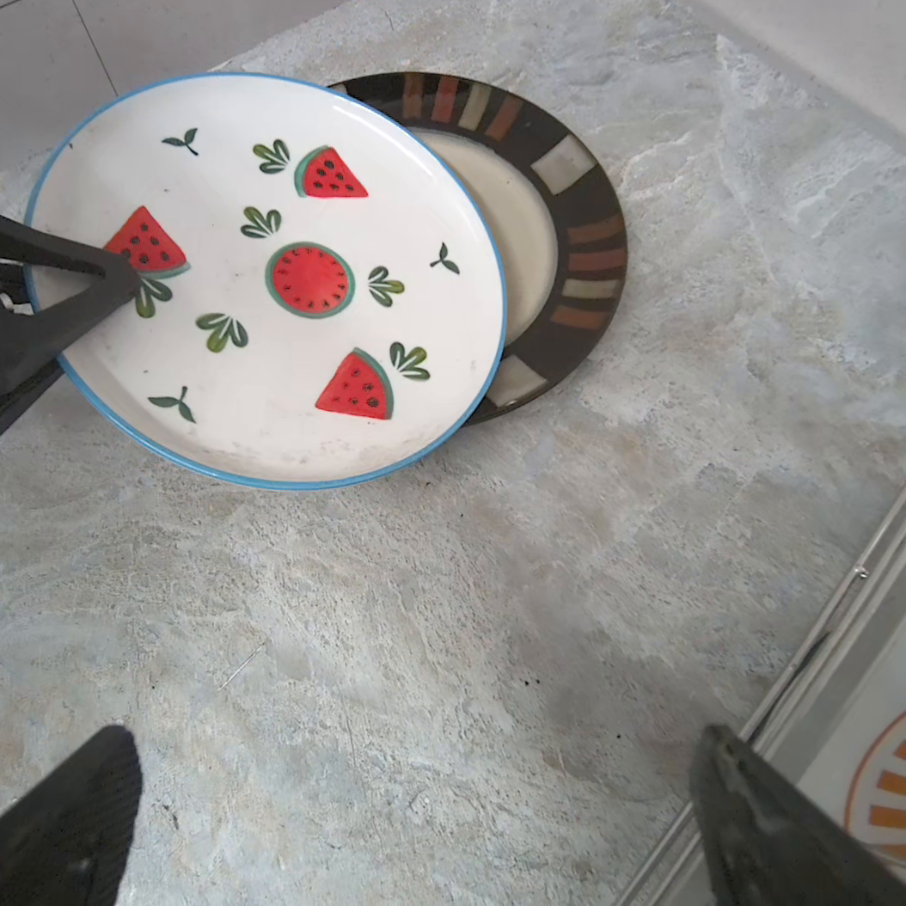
Q: How far should the end effector advance along its axis to be level with the plate at pixel (294, 363)?
A: 179 millimetres
Q: How far should you strafe to line up with the plate at pixel (294, 363)?
A: 43 millimetres left
